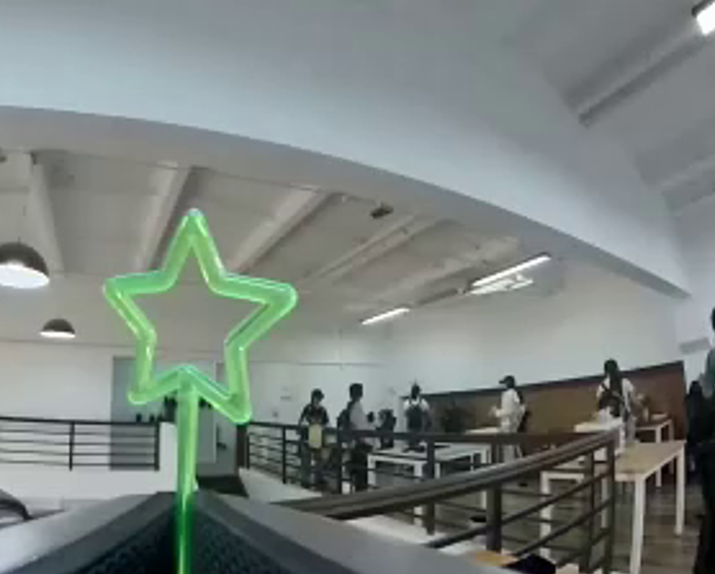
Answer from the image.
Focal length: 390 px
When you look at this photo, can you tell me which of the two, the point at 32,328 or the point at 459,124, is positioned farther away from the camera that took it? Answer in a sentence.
Measured from the camera, the farther of the point at 32,328 and the point at 459,124 is the point at 32,328.
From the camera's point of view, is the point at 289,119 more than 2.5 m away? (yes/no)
no
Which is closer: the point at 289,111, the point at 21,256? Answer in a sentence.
Looking at the point at 289,111 and the point at 21,256, what sits nearer the lens is the point at 289,111.
